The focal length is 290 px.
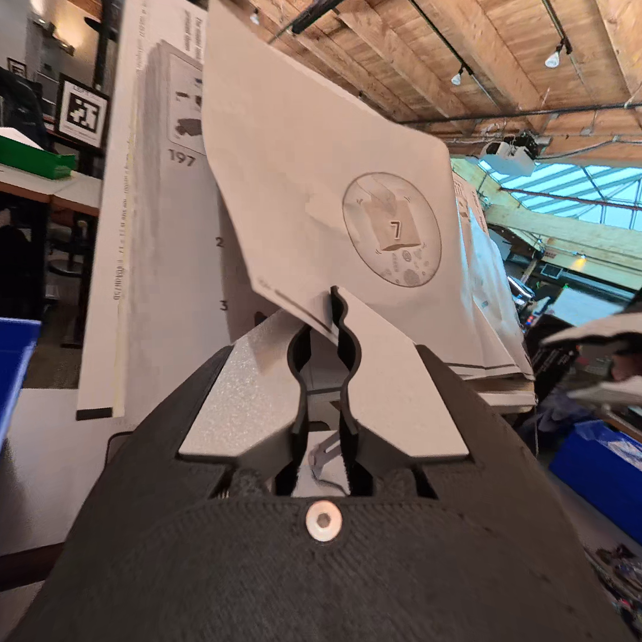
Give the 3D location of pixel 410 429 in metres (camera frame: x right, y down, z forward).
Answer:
(0.021, 0.026, 0.068)

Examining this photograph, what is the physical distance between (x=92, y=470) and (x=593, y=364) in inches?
26.48

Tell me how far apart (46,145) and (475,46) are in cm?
405.4

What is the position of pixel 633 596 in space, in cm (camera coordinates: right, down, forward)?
(31.8, 28.1, 29.0)

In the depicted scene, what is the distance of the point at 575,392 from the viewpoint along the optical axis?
249 mm

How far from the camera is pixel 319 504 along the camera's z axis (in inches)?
2.01

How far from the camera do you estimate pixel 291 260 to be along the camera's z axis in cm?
11.9

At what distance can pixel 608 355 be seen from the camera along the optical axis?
29.0 cm

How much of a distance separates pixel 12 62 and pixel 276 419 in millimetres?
6380

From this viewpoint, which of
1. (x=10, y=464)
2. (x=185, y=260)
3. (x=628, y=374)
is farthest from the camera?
(x=628, y=374)

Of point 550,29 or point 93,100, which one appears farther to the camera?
point 550,29

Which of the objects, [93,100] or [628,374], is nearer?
[628,374]

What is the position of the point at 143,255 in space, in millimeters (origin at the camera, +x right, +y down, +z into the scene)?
(-79, -29, 130)

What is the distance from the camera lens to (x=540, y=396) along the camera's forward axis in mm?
463

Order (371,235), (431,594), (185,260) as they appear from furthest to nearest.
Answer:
1. (371,235)
2. (185,260)
3. (431,594)

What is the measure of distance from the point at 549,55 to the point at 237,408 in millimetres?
4910

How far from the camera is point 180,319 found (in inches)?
5.13

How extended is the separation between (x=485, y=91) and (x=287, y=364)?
5.709 metres

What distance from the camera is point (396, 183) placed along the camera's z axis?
0.199 m

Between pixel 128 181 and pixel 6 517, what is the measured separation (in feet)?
0.784

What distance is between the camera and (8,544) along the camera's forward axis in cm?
18.7

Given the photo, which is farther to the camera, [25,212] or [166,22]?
[25,212]

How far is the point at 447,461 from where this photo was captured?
6.2 centimetres
